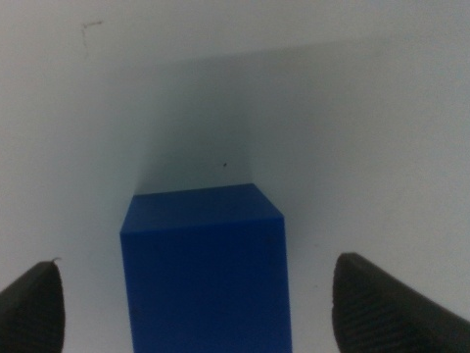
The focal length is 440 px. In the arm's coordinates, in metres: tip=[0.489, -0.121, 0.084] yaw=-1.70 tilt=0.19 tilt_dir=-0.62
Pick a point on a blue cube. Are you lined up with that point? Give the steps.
Blue cube: pixel (204, 235)
Where the gripper would land: (192, 272)
Gap right in the image: about 0.004 m
Gap up in the image: about 0.011 m
Image right, in the arm's axes = (cos(yaw), sin(yaw)) = (cos(-1.70), sin(-1.70)) = (-0.129, -0.992)
Image up, in the arm's axes = (-sin(yaw), cos(yaw)) = (0.992, -0.129)
Move = gap right * image right + gap up * image up = 0.004 * (-0.129, -0.992) + 0.011 * (0.992, -0.129) = (0.010, -0.005) m
New position = tip + move = (0.489, -0.121) + (0.010, -0.005) = (0.499, -0.126) m
Distance to move = sqrt(0.010^2 + (-0.005)^2) = 0.011 m
Lined up (within 0.02 m)? 0.011 < 0.02, so yes
